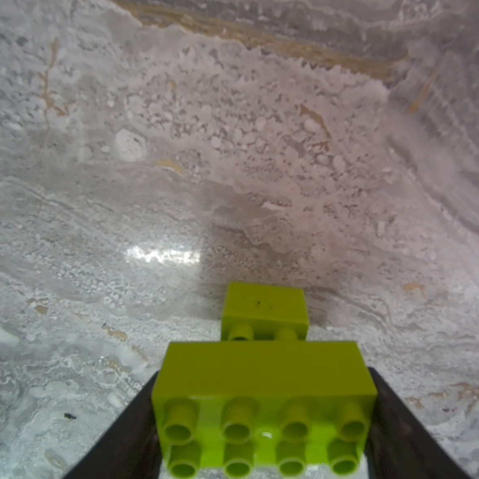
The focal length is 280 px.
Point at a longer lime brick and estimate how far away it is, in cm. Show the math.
Position in the image: (261, 402)
Edge pixels: (154, 410), (373, 407)
Size in pixels = sqrt((373 - 154)**2 + (410 - 407)**2) = 219 px
Actual size ~ 6.0 cm
Depth = focal length * actual size / size in pixels = 280 * 6.0 / 219 = 7.7 cm
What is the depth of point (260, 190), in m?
0.100
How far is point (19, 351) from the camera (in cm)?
13.5
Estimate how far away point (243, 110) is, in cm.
9.0
